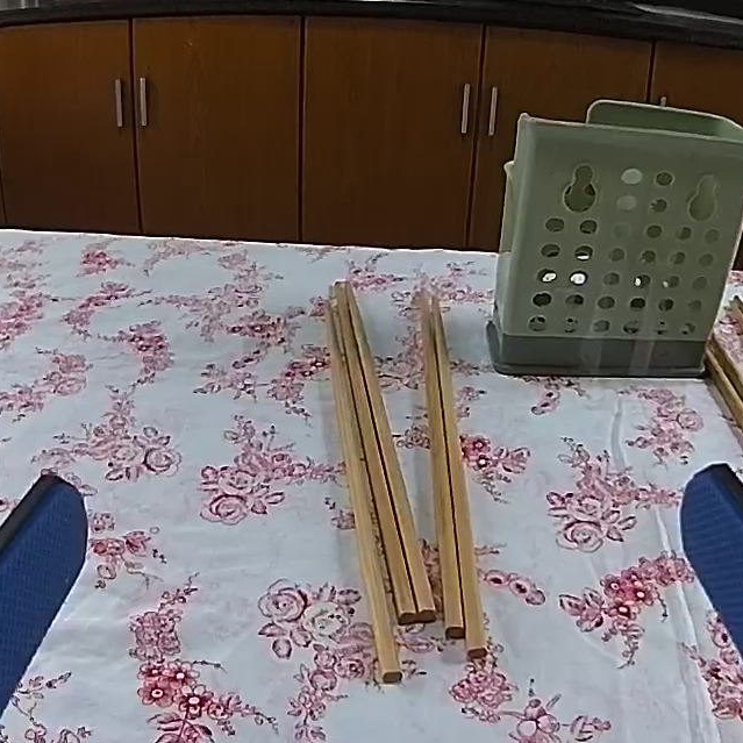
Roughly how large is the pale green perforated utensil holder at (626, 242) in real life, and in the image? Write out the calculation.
Actual span ≈ 15.3 cm
Edge pixels: (610, 376), (642, 103)
Span in pixels = √((642 - 610)² + (376 - 103)²) = 275 px
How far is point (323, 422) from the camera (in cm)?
33.5
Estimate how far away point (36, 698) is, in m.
0.180
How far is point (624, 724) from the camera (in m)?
0.187
